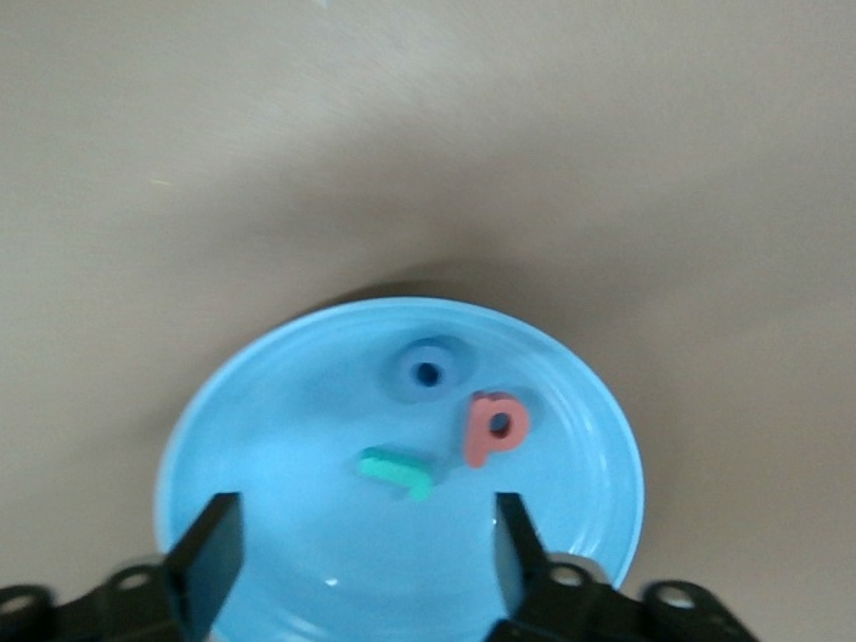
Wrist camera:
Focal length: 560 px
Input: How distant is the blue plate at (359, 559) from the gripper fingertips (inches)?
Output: Approx. 3.8 in
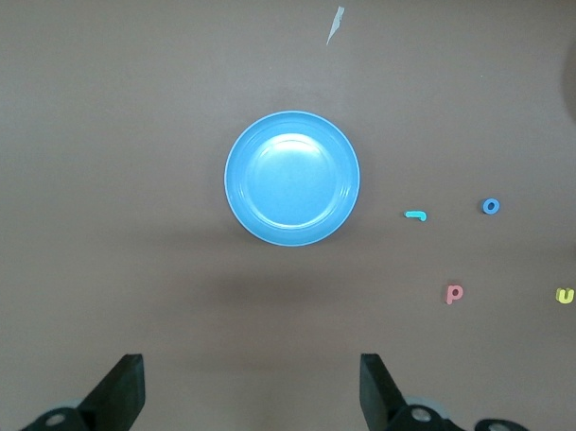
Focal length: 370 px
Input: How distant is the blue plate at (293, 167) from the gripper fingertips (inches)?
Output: Approx. 16.1 in
